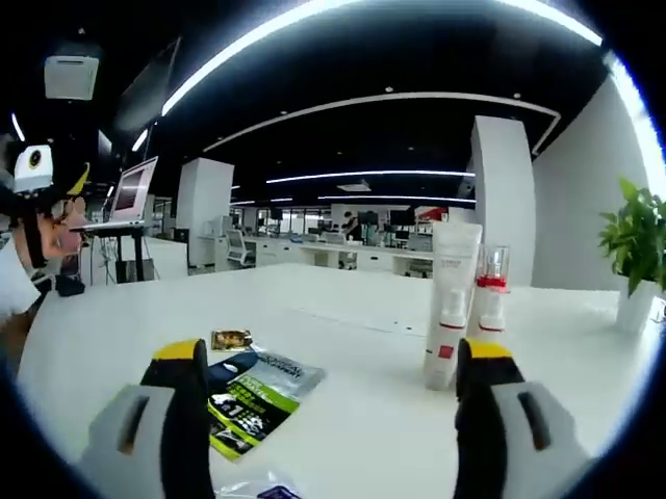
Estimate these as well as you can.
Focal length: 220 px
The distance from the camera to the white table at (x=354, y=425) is 146 millimetres.
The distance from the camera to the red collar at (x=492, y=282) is 189 millimetres.
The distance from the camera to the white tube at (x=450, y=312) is 191 millimetres.
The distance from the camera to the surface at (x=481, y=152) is 1956 millimetres.
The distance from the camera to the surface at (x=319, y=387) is 203 millimetres.
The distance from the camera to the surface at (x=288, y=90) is 2230 millimetres.
